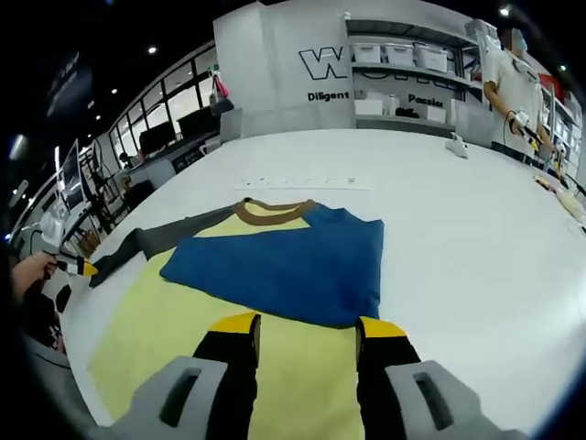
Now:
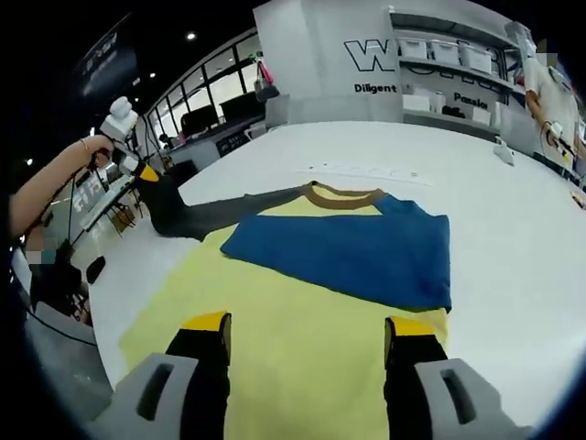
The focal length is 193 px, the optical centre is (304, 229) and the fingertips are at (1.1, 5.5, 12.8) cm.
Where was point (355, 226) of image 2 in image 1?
[283, 242]
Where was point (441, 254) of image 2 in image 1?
[371, 264]
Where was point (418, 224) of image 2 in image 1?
[348, 233]
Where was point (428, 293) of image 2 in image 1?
[353, 308]
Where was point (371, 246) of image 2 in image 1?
[295, 261]
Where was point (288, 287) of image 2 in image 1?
[218, 309]
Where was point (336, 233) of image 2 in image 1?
[262, 251]
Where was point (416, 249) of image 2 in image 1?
[343, 261]
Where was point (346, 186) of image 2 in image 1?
[279, 200]
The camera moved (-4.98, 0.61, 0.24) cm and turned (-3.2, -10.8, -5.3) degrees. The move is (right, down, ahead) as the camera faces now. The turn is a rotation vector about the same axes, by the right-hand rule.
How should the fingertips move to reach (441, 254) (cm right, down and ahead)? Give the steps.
In image 1: (371, 264)
Lens distortion: too large to triangulate
Depth: about 17.3 cm
Right of the camera: about 15.2 cm
Down from the camera: about 2.7 cm
Offset = (right, down, depth) - fingertips = (15.2, 2.7, 17.3) - (1.1, 5.5, 12.8) = (14.1, -2.8, 4.5) cm
Is that point where the fingertips would close? no
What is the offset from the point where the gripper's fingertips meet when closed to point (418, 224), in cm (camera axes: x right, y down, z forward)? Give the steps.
In image 1: (348, 233)
Lens distortion: too large to triangulate
Depth: about 22.2 cm
Right of the camera: about 15.1 cm
Down from the camera: about -0.7 cm
Offset = (right, down, depth) - fingertips = (15.1, -0.7, 22.2) - (1.1, 5.5, 12.8) = (14.0, -6.2, 9.4) cm
Is that point where the fingertips would close? no
